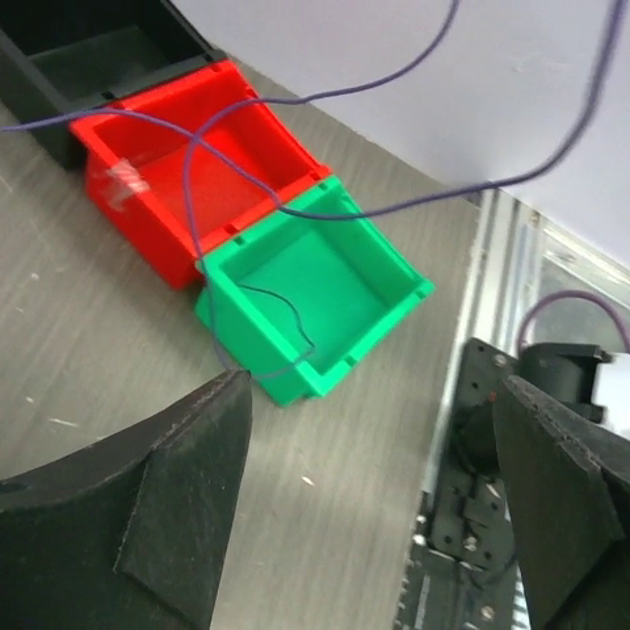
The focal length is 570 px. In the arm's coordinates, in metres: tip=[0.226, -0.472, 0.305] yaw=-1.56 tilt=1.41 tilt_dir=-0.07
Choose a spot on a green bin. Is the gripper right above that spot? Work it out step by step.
Green bin: pixel (318, 282)
Spot straight below the gripper: (182, 538)
Error right in the picture ≈ 0.076 m
Error up in the picture ≈ 0.214 m
Picture right, in the arm's axes = (cos(yaw), sin(yaw)) = (cos(-1.56), sin(-1.56)) = (0.011, -1.000)
Picture up, in the arm's axes = (-sin(yaw), cos(yaw)) = (1.000, 0.011)
Move = error right · picture right + error up · picture up = 0.076 · (0.011, -1.000) + 0.214 · (1.000, 0.011) = (0.215, -0.074) m
Goal = tip + move = (0.226, -0.472) + (0.215, -0.074) = (0.441, -0.546) m
Length of the move = √(0.215² + (-0.074)²) = 0.227 m
Lined up (within 0.02 m)? 0.227 ≥ 0.02, so no
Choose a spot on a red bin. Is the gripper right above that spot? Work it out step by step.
Red bin: pixel (197, 175)
Spot straight below the gripper: (182, 538)
Error right in the picture ≈ -0.040 m (as if seen from straight overhead; perspective puts the point's pixel right of the landing spot)
Error up in the picture ≈ 0.284 m
Picture right, in the arm's axes = (cos(yaw), sin(yaw)) = (cos(-1.56), sin(-1.56)) = (0.011, -1.000)
Picture up, in the arm's axes = (-sin(yaw), cos(yaw)) = (1.000, 0.011)
Move = error right · picture right + error up · picture up = -0.040 · (0.011, -1.000) + 0.284 · (1.000, 0.011) = (0.284, 0.043) m
Goal = tip + move = (0.226, -0.472) + (0.284, 0.043) = (0.510, -0.429) m
Length of the move = √(0.284² + 0.043²) = 0.287 m
Lined up (within 0.02 m)? 0.287 ≥ 0.02, so no
